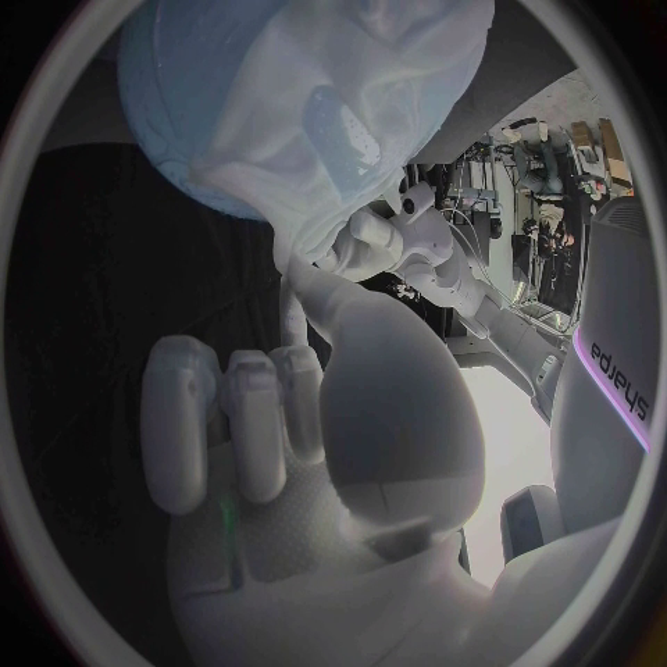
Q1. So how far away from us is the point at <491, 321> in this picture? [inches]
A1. 14.2 inches

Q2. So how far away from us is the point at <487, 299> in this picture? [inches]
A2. 14.2 inches

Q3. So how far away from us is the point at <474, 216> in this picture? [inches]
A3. 40.6 inches

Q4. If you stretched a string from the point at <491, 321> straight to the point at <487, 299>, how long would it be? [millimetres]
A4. 46 millimetres

